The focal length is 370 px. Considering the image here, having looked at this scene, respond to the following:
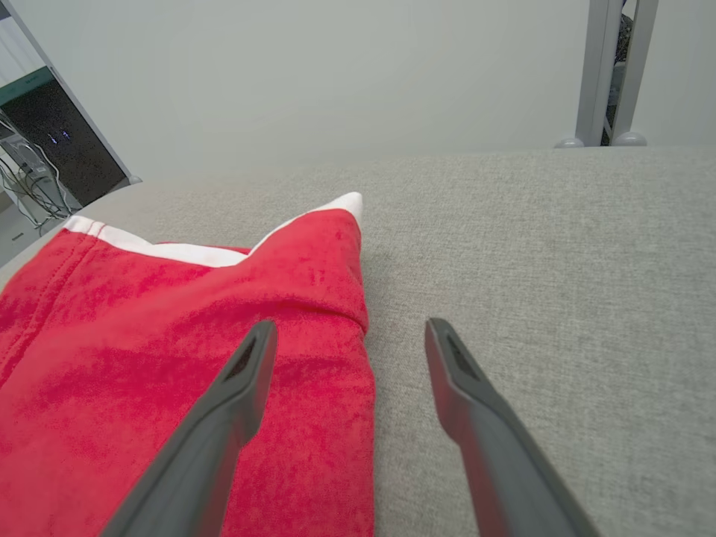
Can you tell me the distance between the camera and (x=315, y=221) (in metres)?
0.160

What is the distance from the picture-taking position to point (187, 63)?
23.92 inches

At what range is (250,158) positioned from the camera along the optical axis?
70.8 centimetres

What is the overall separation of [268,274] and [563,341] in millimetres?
117

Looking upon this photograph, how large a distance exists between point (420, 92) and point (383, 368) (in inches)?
18.16

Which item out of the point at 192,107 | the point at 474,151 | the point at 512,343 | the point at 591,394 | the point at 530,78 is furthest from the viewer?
the point at 192,107

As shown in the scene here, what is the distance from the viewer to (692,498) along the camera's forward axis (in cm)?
10.1

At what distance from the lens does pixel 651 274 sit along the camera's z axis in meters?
0.159

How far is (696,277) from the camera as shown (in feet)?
0.501

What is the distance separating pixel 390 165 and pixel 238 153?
49.4cm

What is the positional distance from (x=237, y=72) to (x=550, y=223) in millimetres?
572

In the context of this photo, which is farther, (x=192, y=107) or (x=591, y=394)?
(x=192, y=107)

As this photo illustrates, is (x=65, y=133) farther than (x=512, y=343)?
Yes

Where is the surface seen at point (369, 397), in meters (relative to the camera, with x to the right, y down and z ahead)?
(0.004, 0.045, 0.130)

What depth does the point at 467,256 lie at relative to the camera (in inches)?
7.62

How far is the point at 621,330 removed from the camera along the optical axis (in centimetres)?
14.3

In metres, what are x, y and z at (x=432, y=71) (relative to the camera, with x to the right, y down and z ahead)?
(0.098, -0.260, 0.486)

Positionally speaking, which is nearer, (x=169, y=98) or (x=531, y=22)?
(x=531, y=22)

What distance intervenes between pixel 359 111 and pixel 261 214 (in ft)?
1.107

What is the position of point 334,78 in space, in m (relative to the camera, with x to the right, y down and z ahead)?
(-0.035, -0.280, 0.539)

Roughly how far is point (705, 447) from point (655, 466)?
1.7 centimetres

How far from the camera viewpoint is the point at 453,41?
17.86 inches

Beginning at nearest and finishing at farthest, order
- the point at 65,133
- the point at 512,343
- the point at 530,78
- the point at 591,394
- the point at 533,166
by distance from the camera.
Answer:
the point at 591,394 < the point at 512,343 < the point at 533,166 < the point at 530,78 < the point at 65,133
